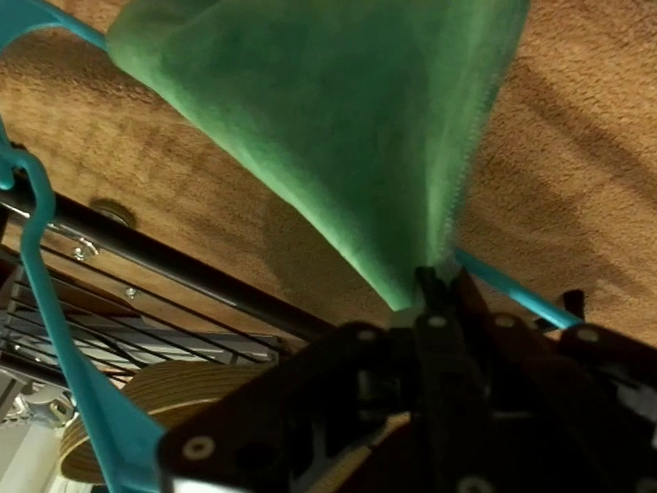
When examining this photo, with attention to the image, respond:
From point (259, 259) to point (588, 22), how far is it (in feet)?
1.113

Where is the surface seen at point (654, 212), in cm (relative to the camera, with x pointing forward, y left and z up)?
(33.9, -22.5, 2.3)

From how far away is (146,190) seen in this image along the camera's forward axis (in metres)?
0.436

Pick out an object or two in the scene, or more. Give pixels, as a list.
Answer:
- hanger (59, 329)

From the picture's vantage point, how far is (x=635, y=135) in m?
0.293

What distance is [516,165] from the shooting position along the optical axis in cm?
32.9

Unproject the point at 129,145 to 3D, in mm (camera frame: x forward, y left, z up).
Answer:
(393, 153, 78)

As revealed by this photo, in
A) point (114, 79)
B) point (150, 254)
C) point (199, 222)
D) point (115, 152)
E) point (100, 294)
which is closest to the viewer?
point (150, 254)

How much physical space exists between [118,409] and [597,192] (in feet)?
1.030

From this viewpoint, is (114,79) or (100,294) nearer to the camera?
(114,79)

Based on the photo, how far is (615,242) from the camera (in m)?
0.370

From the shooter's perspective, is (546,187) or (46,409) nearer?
(546,187)

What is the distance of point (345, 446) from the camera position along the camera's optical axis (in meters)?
0.116

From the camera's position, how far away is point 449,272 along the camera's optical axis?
0.521ft

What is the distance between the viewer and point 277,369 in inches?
4.25

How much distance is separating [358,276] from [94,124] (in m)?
0.254

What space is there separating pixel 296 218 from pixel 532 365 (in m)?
0.334

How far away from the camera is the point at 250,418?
0.092m
